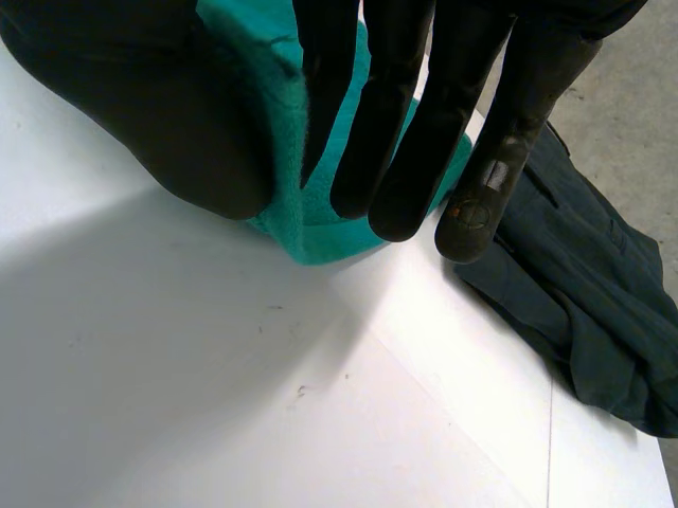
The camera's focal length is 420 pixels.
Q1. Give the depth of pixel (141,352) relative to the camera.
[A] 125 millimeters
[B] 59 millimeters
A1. A

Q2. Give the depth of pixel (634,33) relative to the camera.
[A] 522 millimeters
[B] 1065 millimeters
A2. A

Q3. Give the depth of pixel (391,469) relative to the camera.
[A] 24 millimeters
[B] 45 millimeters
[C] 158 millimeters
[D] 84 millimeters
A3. C

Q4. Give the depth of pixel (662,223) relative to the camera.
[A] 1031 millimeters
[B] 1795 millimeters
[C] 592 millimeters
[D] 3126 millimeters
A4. C

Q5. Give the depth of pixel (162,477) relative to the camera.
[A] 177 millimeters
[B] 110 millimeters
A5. B

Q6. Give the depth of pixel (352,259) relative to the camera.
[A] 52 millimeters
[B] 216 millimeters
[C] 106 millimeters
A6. B

